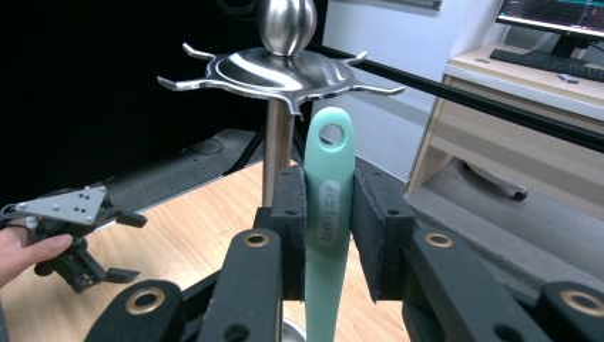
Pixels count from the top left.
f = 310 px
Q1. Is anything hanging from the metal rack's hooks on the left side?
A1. No, the hooks on the left side are empty.

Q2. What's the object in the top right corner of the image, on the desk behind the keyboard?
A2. A computer monitor

Q3. Less than 0.2 m from the camera: is that where the point at [328, 163] is?
A3. Yep

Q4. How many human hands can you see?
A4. Just one

